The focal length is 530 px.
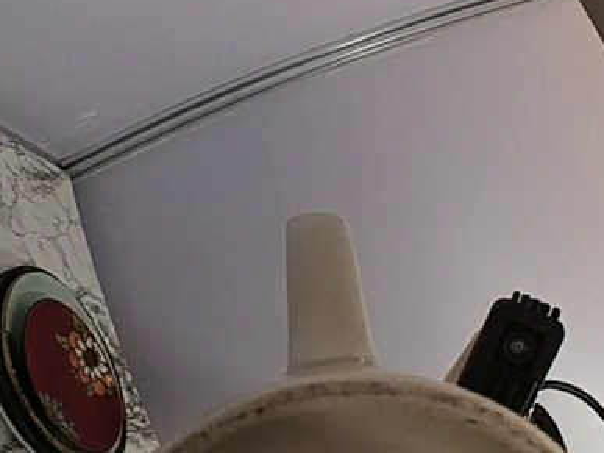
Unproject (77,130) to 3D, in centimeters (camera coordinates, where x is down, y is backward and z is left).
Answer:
(-14.4, -74.1, 34.0)

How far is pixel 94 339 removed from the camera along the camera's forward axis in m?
0.55

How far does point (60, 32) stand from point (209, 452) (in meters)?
0.59

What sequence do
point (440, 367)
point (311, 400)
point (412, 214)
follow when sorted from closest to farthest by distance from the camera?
1. point (311, 400)
2. point (440, 367)
3. point (412, 214)

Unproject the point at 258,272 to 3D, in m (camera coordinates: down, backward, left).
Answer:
(0.067, -0.773, 0.064)

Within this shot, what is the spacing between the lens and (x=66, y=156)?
79.1 cm

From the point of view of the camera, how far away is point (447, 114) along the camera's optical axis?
0.80 metres

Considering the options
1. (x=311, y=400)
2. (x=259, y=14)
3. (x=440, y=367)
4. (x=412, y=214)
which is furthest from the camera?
(x=412, y=214)

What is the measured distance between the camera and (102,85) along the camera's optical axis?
0.67 meters

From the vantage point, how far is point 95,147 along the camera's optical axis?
80.7 cm

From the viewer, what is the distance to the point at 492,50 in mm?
815

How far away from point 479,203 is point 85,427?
2.015 feet

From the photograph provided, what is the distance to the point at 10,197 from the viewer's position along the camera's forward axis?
57.7cm

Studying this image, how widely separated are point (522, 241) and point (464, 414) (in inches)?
29.49

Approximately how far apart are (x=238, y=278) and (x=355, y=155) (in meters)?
0.26

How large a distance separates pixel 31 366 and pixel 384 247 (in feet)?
1.68

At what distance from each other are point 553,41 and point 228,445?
936mm

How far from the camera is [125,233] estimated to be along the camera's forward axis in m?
0.80

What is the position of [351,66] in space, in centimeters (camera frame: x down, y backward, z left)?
(-26.0, -82.8, -7.9)

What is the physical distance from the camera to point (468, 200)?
0.77m

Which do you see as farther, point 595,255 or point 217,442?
point 595,255

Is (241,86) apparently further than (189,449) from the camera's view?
Yes
